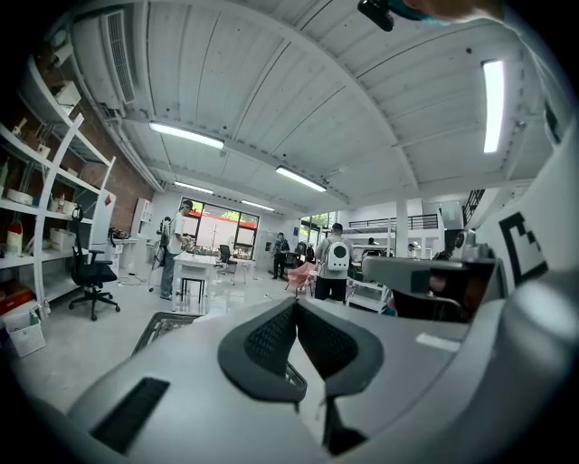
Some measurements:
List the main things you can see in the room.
There are shelves, a wheeled office chair, tables, windows, ceiling lights and several people.
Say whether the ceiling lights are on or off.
The ceiling lights are on.
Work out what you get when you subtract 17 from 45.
28
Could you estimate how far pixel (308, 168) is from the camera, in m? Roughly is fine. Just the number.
2.7
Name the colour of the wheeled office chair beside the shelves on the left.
Black
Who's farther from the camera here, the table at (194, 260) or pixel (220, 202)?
pixel (220, 202)
